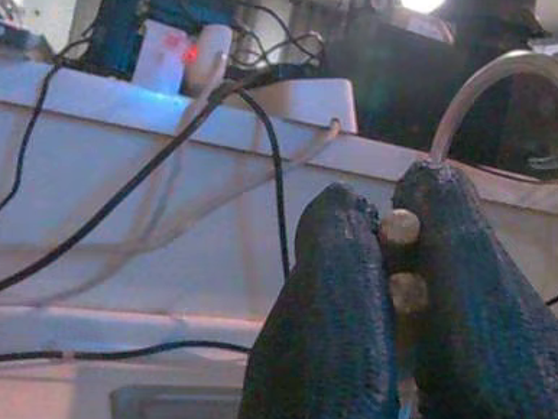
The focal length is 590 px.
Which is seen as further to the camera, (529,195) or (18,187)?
(529,195)

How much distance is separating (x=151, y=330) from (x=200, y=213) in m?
0.113

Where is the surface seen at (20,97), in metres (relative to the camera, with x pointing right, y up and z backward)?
(-0.197, 0.087, -0.461)

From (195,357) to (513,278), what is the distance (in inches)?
20.01

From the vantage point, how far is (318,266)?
72 millimetres

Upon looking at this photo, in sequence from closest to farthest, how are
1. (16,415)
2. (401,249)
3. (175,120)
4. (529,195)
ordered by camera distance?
(401,249)
(16,415)
(175,120)
(529,195)

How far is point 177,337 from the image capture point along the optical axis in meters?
0.551

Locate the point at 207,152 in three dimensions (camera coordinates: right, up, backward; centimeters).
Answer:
(-6.4, 5.2, -53.3)

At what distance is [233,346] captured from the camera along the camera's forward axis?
0.561 meters

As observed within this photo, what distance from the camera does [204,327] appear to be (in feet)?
1.842

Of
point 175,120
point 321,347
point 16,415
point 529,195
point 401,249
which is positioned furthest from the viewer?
point 529,195

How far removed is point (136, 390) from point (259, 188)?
202mm

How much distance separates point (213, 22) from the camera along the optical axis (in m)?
0.553

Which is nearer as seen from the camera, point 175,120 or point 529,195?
point 175,120

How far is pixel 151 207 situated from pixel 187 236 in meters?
0.043

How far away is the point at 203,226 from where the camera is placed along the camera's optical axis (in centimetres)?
54.6

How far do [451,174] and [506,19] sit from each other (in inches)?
28.97

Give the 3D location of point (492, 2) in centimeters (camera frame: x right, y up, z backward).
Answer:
(28.6, 27.8, -73.4)

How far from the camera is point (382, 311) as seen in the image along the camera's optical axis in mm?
69

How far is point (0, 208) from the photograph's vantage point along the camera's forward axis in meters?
0.466

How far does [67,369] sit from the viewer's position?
49.7 cm

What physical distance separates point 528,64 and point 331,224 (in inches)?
17.30
